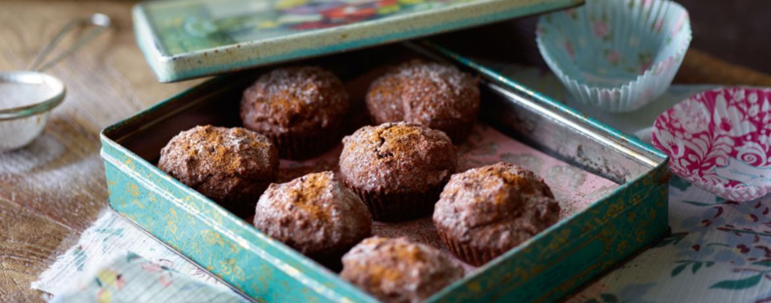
please estimate depth for the muffin paper liner at [399, 202]
50.5 cm
depth from camera for the chocolate muffin at [493, 211]
45.3 cm
How far into the scene is the spot at pixel [400, 179], counting from the camera?
49.9 cm
Is the separation between the spot at pixel [629, 218] and the camera under 90 cm? Yes or no?
Yes
How far does the muffin paper liner at [399, 202] sit from the chocolate muffin at [493, 211]?
7.0 cm
